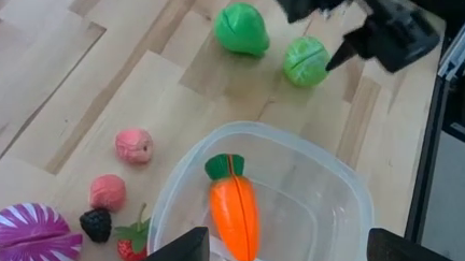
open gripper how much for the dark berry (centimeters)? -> Around 2.2 cm.
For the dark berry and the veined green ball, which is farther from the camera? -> The veined green ball.
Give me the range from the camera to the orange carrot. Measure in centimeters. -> Around 27.7 cm.
